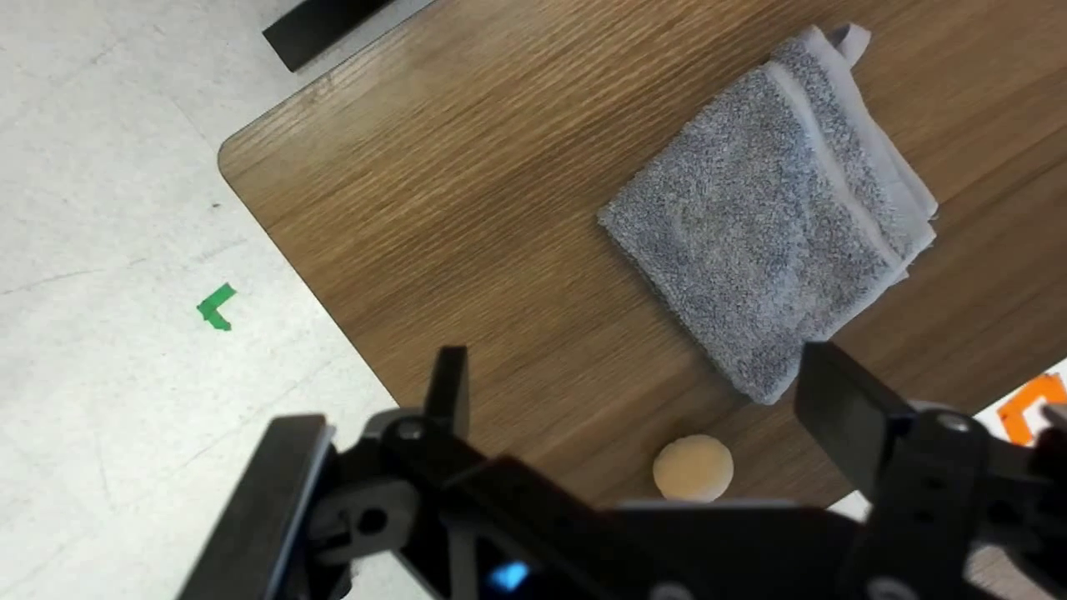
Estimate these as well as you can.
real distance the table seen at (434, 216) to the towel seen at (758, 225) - 21 cm.
